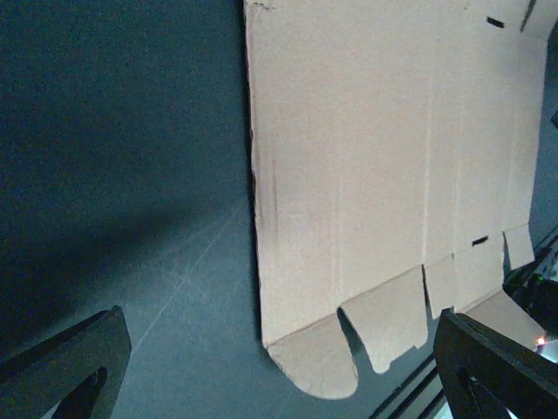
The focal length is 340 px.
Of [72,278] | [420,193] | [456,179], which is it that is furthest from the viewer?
[456,179]

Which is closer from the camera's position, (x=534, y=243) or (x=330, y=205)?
(x=330, y=205)

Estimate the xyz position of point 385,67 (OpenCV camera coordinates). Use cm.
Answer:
(5.9, -8.0, 18.8)

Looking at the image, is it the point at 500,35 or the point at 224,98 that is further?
the point at 500,35

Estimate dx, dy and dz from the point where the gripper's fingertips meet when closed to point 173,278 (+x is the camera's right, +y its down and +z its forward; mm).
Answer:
(-39, -9, 28)

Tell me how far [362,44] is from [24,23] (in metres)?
0.14

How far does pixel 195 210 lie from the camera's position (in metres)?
0.13

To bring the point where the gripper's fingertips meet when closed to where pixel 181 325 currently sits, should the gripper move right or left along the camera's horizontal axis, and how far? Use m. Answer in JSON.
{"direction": "left", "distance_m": 0.038}

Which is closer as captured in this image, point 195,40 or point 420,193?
point 195,40

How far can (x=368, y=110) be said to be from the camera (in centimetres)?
18.3

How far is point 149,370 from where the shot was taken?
0.12m

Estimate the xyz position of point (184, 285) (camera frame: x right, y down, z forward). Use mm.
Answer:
(-36, 27, 127)

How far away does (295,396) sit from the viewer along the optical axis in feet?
0.57

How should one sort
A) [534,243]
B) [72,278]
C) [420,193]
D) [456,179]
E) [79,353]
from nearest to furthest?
1. [79,353]
2. [72,278]
3. [420,193]
4. [456,179]
5. [534,243]

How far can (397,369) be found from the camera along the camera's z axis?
237mm

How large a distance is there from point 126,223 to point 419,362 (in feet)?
0.79

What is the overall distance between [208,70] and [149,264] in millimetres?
72

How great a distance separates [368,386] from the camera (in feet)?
0.71

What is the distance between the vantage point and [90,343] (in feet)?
0.25

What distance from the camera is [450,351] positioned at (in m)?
0.09

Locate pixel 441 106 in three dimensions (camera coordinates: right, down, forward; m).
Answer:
(0.110, -0.072, 0.232)

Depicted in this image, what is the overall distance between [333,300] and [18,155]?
14.9 centimetres

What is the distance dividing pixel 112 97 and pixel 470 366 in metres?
0.12

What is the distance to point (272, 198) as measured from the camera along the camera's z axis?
14.9cm

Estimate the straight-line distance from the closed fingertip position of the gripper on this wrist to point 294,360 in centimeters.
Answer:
8.1

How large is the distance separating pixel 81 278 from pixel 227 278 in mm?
53

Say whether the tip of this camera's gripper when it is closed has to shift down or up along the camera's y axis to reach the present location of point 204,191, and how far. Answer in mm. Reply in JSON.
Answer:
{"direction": "up", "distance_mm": 41}
